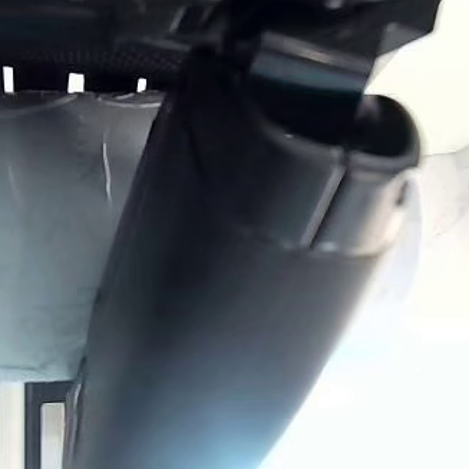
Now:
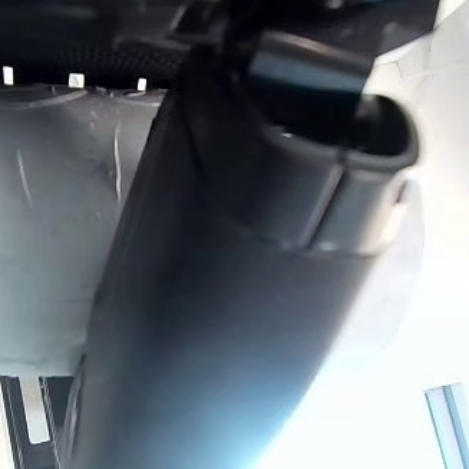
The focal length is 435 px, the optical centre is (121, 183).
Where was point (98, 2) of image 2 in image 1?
on the gripper
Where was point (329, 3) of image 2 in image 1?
on the gripper
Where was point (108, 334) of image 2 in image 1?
on the gripper
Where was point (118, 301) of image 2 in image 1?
on the gripper
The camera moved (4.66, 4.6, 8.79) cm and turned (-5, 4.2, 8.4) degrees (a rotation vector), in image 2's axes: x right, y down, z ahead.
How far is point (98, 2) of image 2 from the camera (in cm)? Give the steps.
Same point in image 1: it moves with the camera, so can't triangulate
Estimated depth ~ 5.0 cm
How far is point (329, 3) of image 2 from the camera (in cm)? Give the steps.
Same point in image 1: it moves with the camera, so can't triangulate
Estimated depth ~ 5.2 cm
